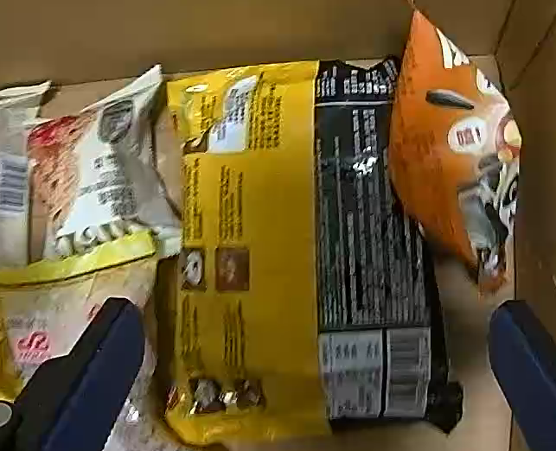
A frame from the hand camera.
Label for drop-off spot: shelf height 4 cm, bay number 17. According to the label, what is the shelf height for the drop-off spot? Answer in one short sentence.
The shelf height is 4 cm.

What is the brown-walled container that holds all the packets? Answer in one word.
Box

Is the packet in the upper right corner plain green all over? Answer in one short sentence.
No, that packet is mostly orange with printed graphics.

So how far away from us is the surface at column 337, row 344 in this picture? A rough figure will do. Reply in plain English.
Roughly 202 millimeters from the viewpoint.

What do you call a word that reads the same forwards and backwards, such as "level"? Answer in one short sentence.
Such a word is called a palindrome.

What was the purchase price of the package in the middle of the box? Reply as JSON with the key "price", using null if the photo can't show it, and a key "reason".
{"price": null, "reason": "The photo does not show what was paid for the package."}

